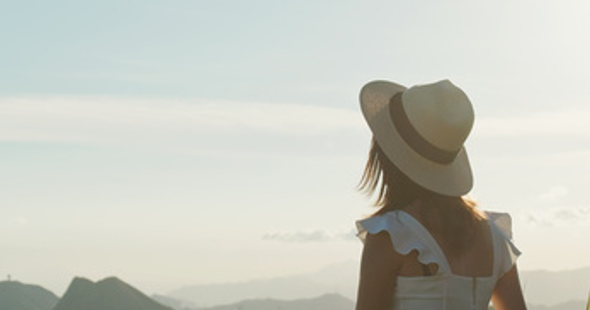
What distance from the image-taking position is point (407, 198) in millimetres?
3400

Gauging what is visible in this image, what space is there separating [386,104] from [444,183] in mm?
403

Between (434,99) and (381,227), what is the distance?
544 millimetres

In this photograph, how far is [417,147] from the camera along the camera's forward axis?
344 cm

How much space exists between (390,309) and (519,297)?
1.87 ft

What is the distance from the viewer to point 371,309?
318 centimetres

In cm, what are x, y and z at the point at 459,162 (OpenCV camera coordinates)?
(59, 3, 353)

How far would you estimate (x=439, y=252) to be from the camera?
3249 mm

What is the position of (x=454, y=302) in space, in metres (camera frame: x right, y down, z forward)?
(0.54, 0.50, 3.30)

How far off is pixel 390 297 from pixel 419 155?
52 cm

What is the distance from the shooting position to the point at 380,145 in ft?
11.3

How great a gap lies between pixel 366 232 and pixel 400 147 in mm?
371

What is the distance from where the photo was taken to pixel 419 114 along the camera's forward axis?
11.4 feet

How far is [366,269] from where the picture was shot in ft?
10.5

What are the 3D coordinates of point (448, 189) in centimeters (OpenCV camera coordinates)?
(53, 12, 340)

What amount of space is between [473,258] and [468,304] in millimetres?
164

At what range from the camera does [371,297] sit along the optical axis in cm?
318

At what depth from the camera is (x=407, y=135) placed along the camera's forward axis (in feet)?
11.4
